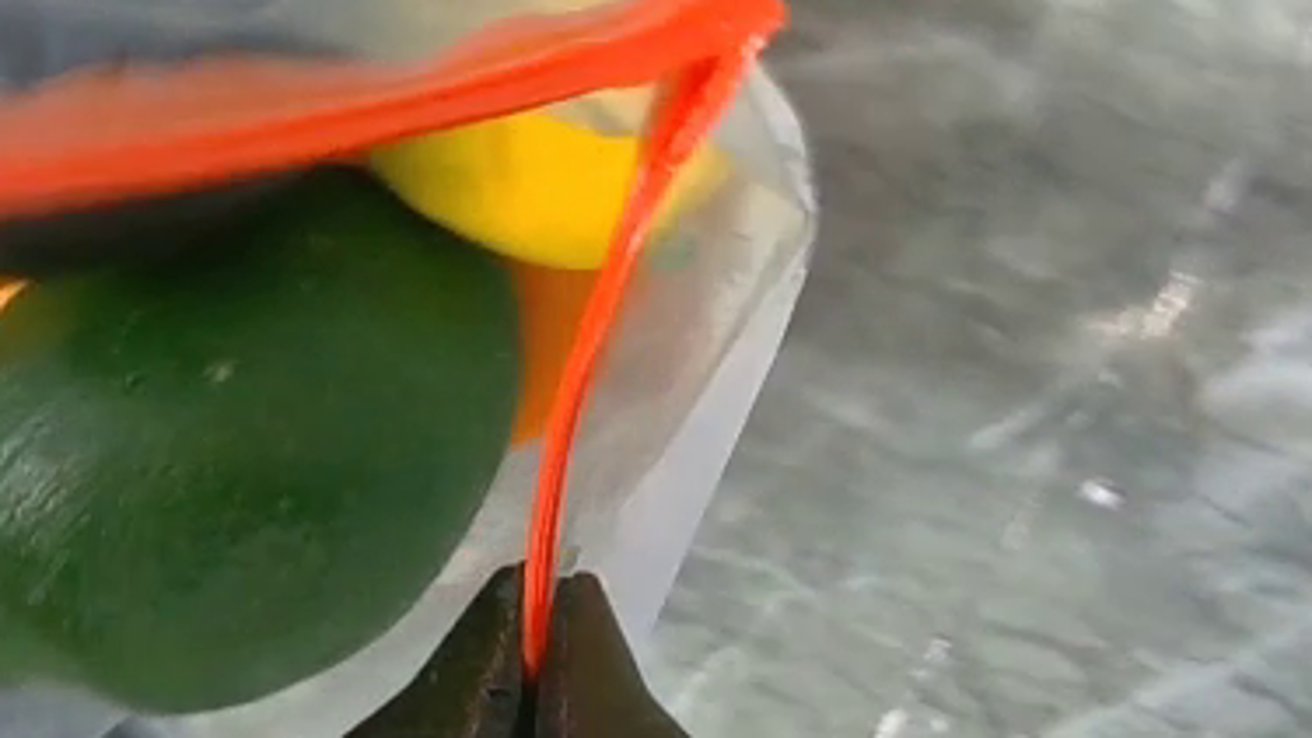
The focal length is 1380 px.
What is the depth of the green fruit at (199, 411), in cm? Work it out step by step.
Actual span ≈ 5.6 cm
Opposite edges: (145, 268), (301, 676)
Span in pixels = √((301 - 145)² + (676 - 268)²) = 437 px
Depth = focal length × actual span / span in pixels = 1380 × 5.6 / 437 = 17.7 cm
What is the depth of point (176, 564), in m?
0.162
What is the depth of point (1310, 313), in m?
0.207
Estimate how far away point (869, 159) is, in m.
0.243
